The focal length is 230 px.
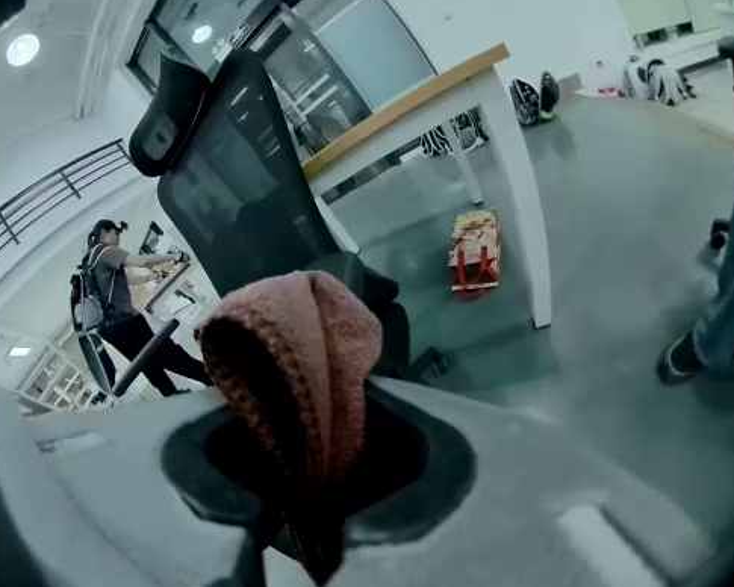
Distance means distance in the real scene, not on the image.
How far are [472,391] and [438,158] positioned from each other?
2.22 metres

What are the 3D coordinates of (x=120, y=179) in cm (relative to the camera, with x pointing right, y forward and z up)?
(-394.1, 210.7, 175.5)

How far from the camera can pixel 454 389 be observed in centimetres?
70.9

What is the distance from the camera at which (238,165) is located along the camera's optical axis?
335 millimetres

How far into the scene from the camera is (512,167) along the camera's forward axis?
1.176 ft

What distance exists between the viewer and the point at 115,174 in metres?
2.15

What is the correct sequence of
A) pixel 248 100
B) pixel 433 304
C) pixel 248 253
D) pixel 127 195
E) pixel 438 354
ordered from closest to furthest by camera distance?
pixel 248 100, pixel 248 253, pixel 438 354, pixel 433 304, pixel 127 195

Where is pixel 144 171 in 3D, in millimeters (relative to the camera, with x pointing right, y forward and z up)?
(-545, 354, 292)

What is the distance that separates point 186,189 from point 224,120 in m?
0.22

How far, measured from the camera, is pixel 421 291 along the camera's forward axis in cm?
107.7

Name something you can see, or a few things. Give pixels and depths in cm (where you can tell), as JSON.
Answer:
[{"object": "black office chair", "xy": [235, 165], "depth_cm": 33.8}, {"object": "reddish-brown cloth", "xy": [303, 351]}]

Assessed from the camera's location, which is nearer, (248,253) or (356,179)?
(248,253)

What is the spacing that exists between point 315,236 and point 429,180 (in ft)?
5.98

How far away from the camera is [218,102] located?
0.884 ft

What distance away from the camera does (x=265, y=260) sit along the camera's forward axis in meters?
0.44

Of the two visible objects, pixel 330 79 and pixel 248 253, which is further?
pixel 330 79

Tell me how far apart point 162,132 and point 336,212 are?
7.920ft

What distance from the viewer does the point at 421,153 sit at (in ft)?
8.19
